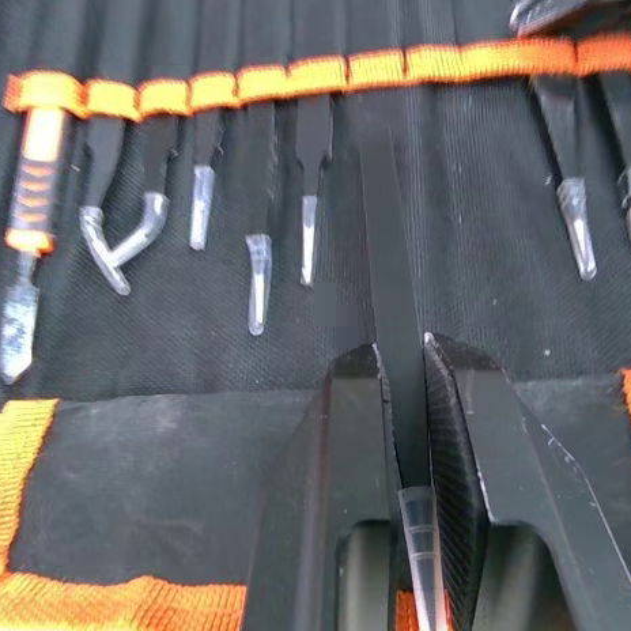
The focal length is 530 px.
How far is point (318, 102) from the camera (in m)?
0.14
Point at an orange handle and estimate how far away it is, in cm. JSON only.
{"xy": [36, 188], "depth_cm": 14.2}
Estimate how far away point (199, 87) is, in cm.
15.0
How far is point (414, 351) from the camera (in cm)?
10.1
